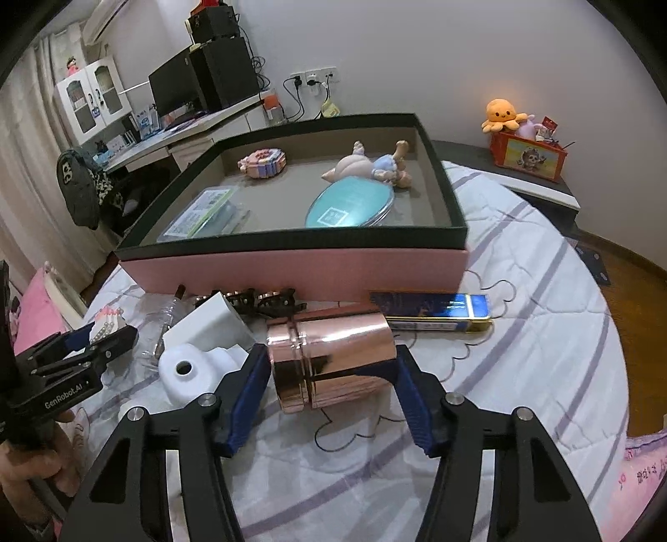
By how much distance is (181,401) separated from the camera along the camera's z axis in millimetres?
95

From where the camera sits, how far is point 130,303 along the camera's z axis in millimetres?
210

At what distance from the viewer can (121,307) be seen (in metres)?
0.210

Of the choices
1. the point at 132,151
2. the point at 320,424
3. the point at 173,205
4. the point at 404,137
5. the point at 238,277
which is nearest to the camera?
the point at 320,424

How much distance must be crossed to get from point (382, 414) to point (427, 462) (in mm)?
36

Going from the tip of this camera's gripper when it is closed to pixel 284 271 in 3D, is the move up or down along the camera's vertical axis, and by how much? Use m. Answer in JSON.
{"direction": "up", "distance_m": 0.046}

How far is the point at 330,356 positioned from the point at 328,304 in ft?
0.242

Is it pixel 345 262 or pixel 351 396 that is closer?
pixel 351 396

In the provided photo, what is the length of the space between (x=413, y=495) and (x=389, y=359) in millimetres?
74

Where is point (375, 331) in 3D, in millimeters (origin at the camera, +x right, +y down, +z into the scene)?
(19, 19, 103)

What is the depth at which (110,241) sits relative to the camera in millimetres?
1737

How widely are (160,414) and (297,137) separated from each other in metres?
0.334

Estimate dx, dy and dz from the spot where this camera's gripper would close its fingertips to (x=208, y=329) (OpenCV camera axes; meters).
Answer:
(-0.069, -0.012, 0.004)

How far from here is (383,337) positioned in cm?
10.2

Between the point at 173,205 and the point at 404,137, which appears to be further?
the point at 404,137

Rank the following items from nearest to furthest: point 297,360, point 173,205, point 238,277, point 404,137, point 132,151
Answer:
point 297,360 < point 238,277 < point 173,205 < point 404,137 < point 132,151

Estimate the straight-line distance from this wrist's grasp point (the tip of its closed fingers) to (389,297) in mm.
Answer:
51

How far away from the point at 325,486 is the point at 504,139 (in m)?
1.149

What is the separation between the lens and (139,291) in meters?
0.220

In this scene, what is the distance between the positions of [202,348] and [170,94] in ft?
5.765

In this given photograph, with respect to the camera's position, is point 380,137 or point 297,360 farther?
point 380,137

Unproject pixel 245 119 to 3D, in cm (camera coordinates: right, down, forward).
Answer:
(-38.7, -77.9, 97.6)

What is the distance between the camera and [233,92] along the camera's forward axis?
89.2cm

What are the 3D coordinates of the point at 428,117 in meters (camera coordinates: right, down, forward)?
(0.467, -0.788, 0.951)

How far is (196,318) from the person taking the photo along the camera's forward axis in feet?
0.456

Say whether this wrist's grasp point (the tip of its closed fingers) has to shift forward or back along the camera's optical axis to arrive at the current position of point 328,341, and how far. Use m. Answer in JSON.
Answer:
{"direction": "back", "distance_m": 0.029}

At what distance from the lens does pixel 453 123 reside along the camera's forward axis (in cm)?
91.7
